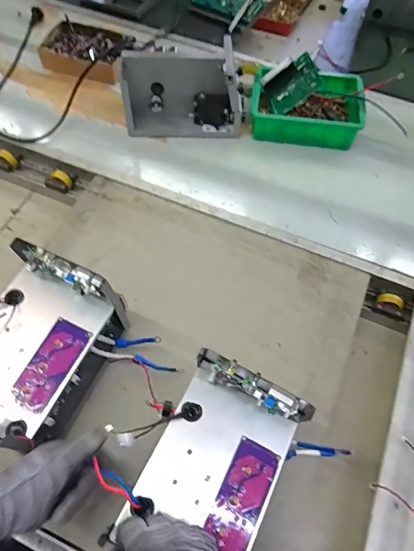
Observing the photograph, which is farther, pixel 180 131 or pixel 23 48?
pixel 23 48

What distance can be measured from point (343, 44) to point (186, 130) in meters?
0.536

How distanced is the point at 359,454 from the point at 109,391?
1.483 feet

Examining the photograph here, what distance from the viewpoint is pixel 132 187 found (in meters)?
0.834

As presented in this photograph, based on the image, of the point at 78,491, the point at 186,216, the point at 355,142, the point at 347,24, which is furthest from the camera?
the point at 347,24

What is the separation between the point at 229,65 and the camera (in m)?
0.839

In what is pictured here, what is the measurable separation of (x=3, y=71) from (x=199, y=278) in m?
0.774

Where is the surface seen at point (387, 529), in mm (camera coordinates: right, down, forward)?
(256, 360, 546)

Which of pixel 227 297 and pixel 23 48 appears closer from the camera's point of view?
pixel 227 297

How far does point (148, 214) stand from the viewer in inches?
31.65

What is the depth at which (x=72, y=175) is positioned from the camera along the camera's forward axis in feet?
2.907

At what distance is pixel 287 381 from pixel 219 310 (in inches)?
6.71

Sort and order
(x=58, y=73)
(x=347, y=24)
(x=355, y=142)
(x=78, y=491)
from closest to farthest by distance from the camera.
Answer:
1. (x=78, y=491)
2. (x=355, y=142)
3. (x=58, y=73)
4. (x=347, y=24)

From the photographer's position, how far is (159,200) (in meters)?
0.822

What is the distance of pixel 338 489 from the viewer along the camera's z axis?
655 millimetres

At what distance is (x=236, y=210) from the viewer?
81.3 cm

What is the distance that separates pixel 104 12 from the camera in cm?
114.7

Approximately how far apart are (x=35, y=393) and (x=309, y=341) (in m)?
0.443

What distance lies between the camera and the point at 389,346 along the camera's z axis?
0.745 meters

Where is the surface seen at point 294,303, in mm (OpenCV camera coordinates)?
(159, 52, 715)

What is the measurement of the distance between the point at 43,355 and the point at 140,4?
1.077 meters

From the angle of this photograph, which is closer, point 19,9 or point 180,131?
point 180,131

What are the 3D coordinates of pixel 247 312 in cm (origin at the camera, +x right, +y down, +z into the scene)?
(7.1, 6.7, 70.2)
